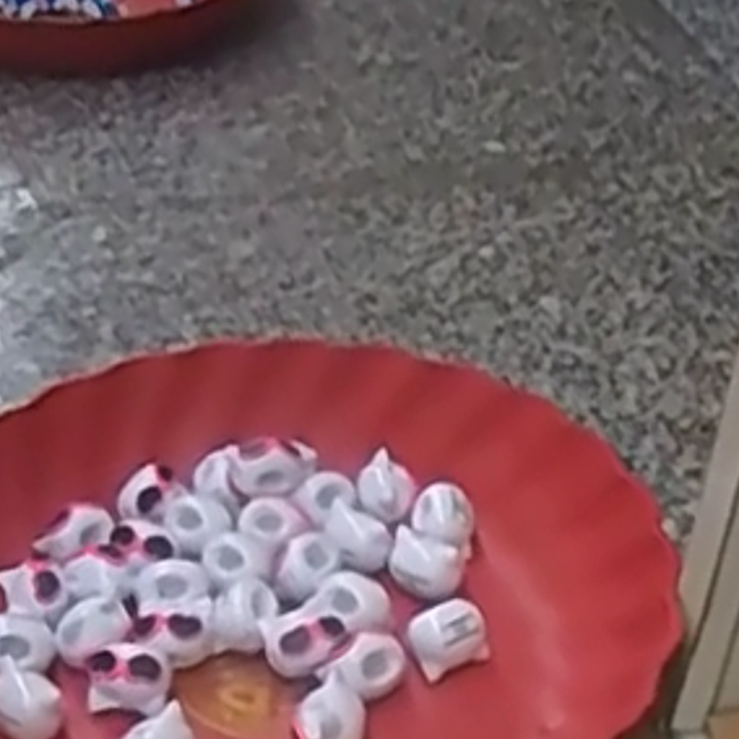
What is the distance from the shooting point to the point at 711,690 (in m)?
0.457

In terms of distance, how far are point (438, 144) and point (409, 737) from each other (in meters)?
0.399

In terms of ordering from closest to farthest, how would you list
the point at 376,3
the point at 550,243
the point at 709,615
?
1. the point at 709,615
2. the point at 550,243
3. the point at 376,3

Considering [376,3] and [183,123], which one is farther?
[376,3]

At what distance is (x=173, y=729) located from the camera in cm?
44.2

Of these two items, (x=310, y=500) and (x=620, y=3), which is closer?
(x=310, y=500)

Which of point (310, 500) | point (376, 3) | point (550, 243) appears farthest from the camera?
point (376, 3)

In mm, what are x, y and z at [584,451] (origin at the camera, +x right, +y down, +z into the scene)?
(73, 28, 522)

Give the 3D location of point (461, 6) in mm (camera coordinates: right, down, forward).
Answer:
(55, -217, 925)

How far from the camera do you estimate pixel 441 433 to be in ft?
1.825

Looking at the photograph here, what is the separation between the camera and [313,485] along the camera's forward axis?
0.538 meters

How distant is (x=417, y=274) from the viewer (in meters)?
0.699

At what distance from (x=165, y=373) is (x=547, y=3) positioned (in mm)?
481

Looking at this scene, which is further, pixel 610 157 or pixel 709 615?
pixel 610 157

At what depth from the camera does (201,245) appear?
71.2 cm

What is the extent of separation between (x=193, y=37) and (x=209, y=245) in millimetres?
186

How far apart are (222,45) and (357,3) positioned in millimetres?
108

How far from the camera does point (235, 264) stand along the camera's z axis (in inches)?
27.65

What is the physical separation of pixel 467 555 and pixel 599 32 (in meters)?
0.474

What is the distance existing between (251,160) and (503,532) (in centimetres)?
31.1

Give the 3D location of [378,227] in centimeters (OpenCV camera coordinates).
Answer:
(0.4, -6.8, 73.2)

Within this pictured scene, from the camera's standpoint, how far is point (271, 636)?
1.578ft

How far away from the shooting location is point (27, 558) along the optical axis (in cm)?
50.6
